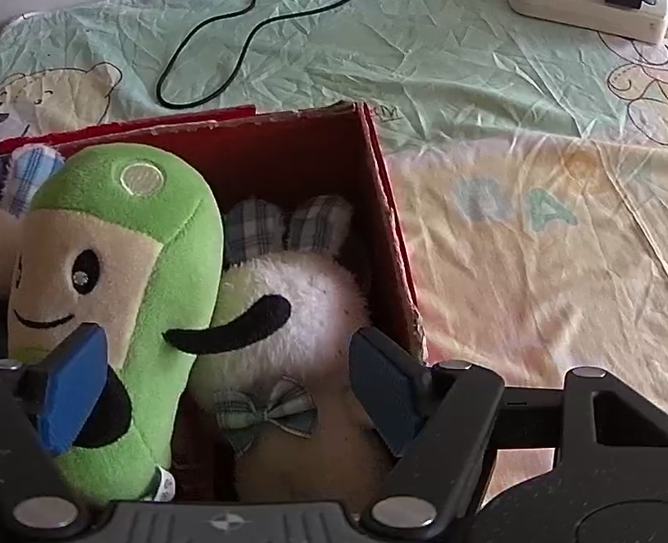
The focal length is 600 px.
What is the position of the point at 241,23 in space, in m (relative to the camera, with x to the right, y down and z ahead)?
(-0.085, -0.238, 0.549)

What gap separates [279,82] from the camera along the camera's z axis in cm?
49.2

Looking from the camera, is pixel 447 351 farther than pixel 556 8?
No

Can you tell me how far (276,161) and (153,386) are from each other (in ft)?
0.48

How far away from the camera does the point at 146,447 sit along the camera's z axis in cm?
18.8

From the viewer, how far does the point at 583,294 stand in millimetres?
362

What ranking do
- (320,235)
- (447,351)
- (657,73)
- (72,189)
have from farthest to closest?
(657,73) > (447,351) > (320,235) > (72,189)

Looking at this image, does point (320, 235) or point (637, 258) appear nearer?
point (320, 235)

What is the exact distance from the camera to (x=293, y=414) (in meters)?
0.22

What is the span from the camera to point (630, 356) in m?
0.33

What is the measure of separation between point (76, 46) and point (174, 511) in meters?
0.60

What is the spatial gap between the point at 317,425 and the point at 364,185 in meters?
0.11

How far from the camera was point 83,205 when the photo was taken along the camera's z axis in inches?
7.14

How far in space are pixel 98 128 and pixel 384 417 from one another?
22.8cm

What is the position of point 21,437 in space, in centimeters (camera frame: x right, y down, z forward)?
(-3.9, 2.3, 6.9)

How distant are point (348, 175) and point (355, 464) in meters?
0.15

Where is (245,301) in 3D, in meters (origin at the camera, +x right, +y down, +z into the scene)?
(-0.032, 0.011, 0.219)

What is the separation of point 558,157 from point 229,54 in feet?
0.98

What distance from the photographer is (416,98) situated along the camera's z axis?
0.47 metres

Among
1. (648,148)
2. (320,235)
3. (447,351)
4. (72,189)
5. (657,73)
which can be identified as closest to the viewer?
(72,189)

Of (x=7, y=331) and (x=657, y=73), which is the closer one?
(x=7, y=331)

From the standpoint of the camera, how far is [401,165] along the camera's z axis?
42.7 centimetres

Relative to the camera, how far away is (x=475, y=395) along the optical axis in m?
0.09
